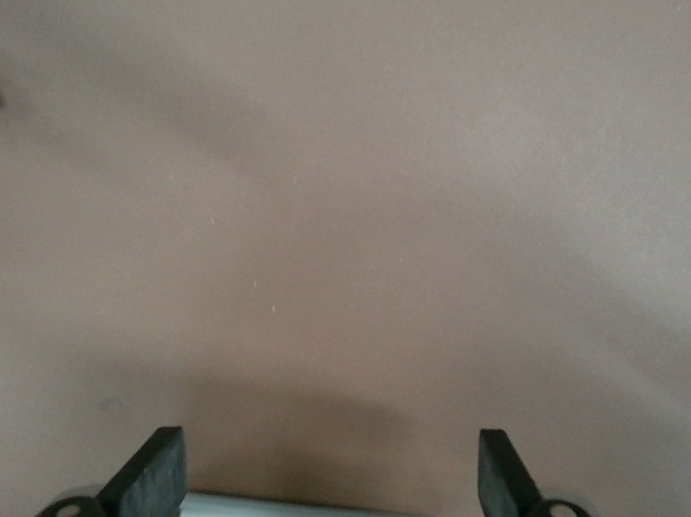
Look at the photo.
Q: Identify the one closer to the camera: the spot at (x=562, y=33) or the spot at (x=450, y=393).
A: spot at (x=562, y=33)
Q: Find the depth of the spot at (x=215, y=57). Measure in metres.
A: 0.335
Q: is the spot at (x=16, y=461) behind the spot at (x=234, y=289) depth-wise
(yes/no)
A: Yes.
